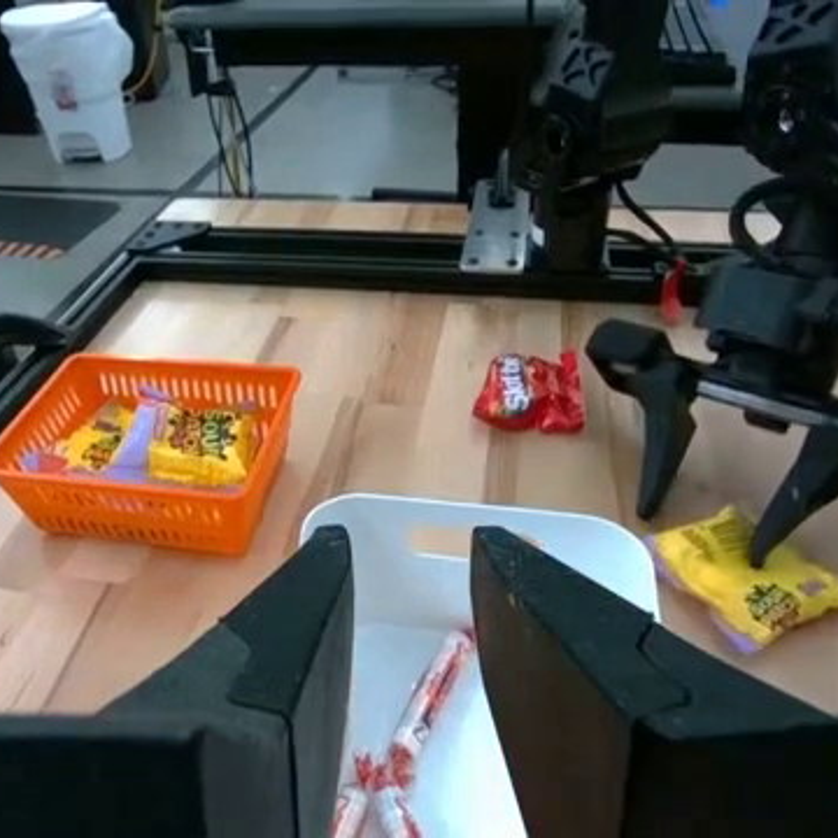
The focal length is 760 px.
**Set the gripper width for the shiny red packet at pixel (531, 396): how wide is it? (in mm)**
64mm

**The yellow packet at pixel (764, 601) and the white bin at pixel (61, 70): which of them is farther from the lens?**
the white bin

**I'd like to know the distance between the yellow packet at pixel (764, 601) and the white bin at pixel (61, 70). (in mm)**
3595mm

